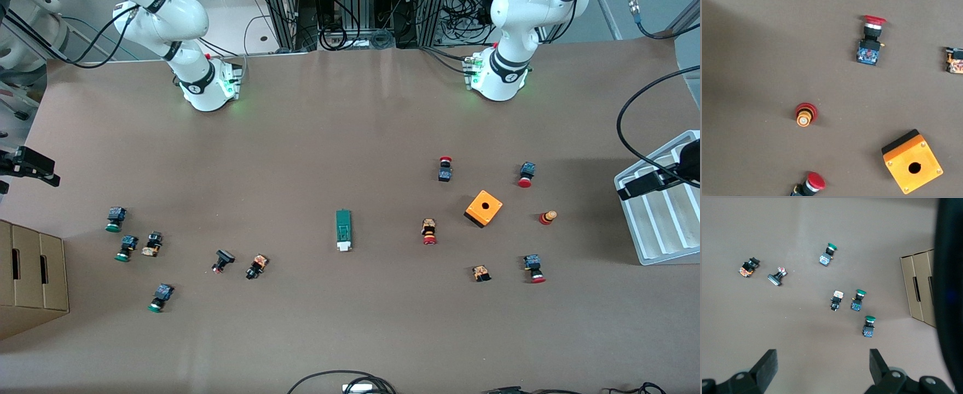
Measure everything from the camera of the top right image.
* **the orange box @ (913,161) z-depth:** 0.526 metres
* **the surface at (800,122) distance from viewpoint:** 0.533 metres
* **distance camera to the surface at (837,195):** 0.613 metres
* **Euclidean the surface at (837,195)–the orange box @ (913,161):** 0.173 metres
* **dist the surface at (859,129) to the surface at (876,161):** 0.072 metres
